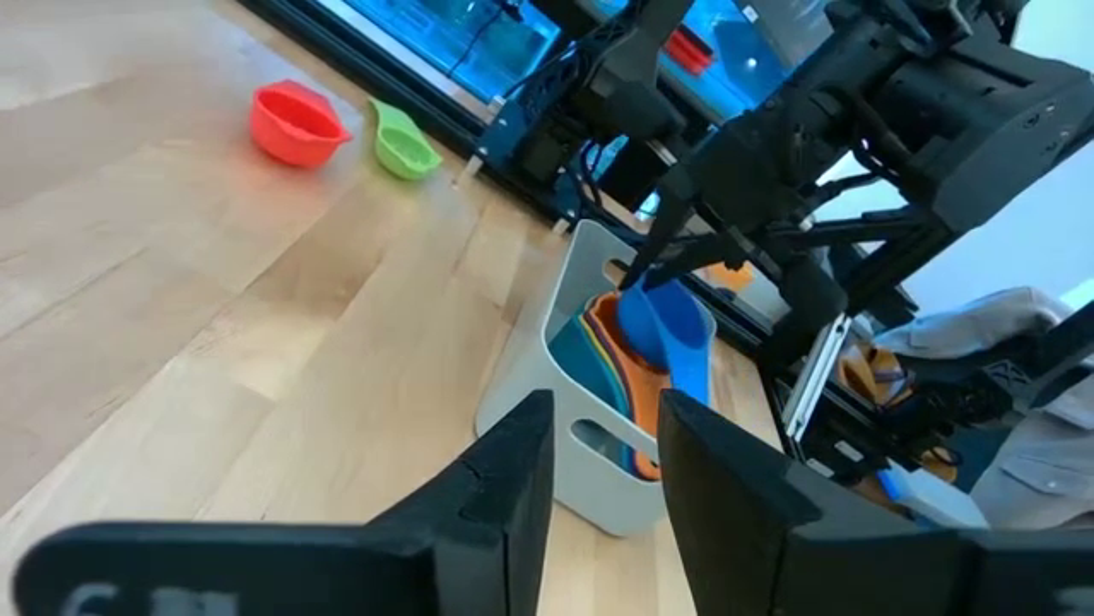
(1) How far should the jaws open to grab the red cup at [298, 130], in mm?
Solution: Around 61 mm, I'd say.
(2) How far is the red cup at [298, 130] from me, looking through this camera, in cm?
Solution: 36.2 cm, roughly.
